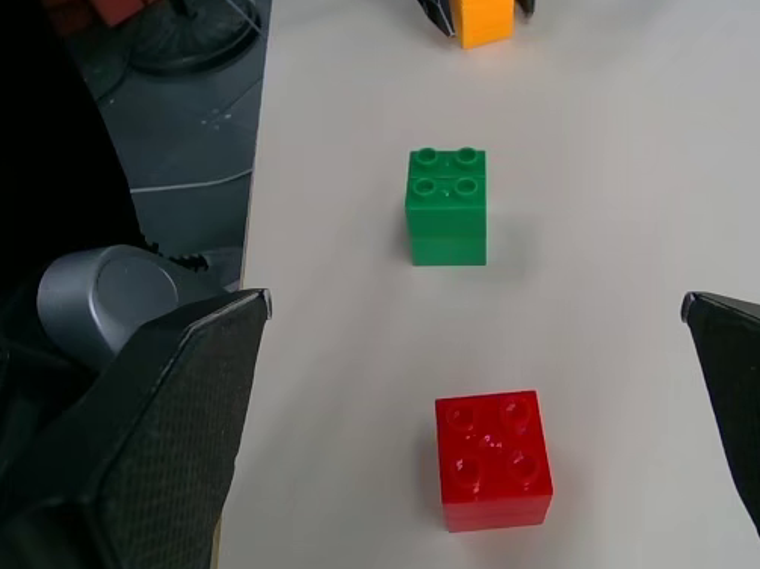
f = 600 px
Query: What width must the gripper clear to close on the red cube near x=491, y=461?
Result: 31 mm.
